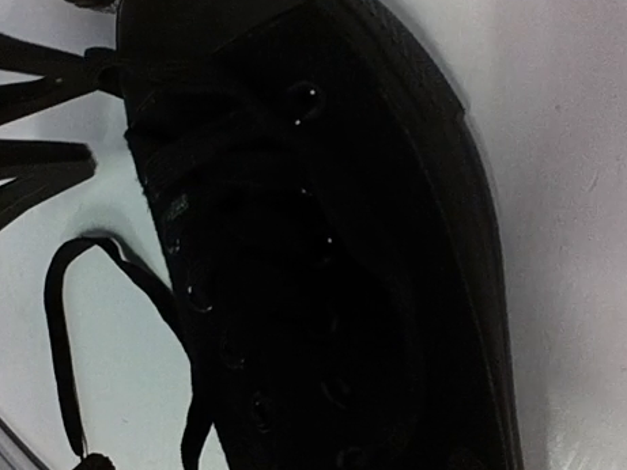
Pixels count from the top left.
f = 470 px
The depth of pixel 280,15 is 10.6 cm.
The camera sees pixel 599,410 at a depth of 10.8 cm.
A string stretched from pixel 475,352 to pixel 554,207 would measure 4.6 cm.
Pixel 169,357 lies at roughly 18.3 cm from the camera.
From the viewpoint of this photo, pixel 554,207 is 11.2 cm away.
